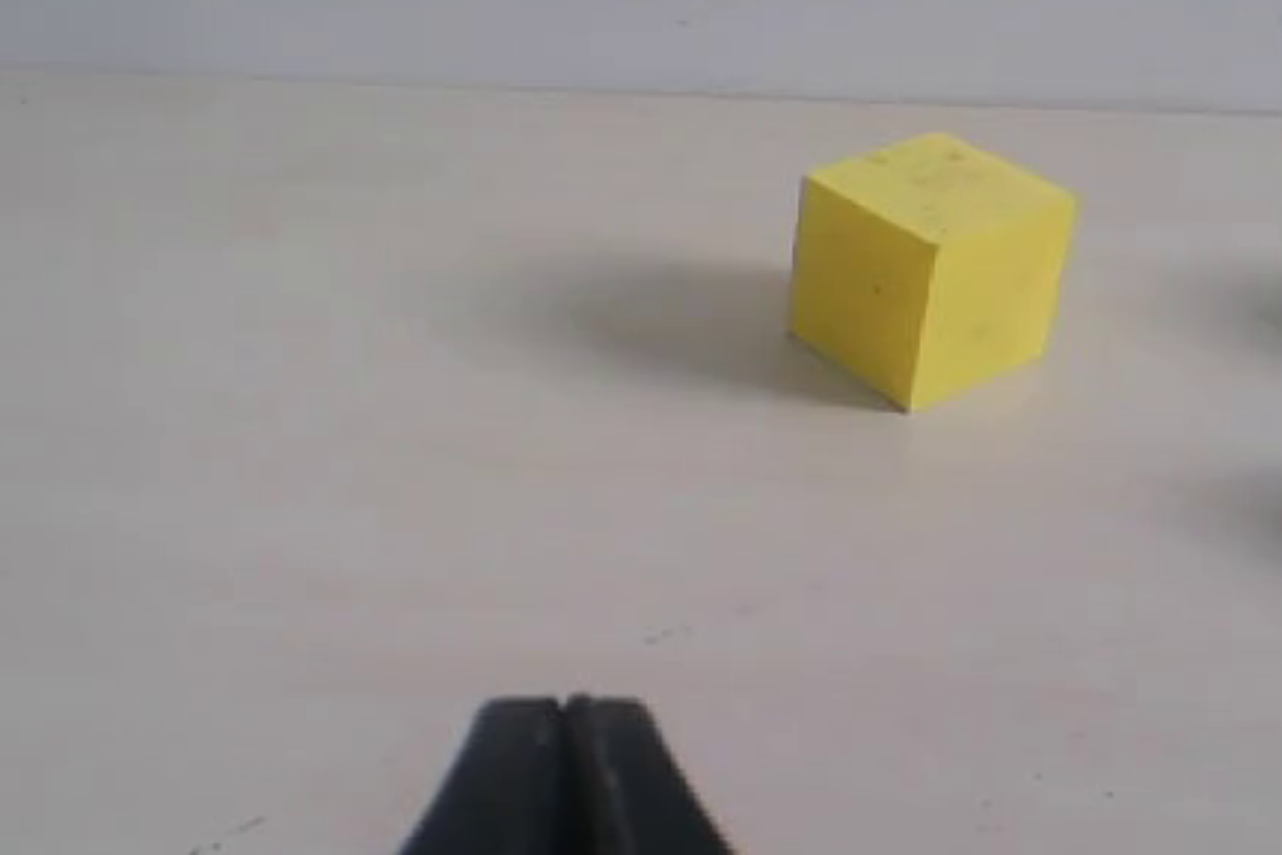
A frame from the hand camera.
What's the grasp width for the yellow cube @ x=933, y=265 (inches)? 3.4 inches
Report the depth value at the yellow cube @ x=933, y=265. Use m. Close to 0.426 metres.
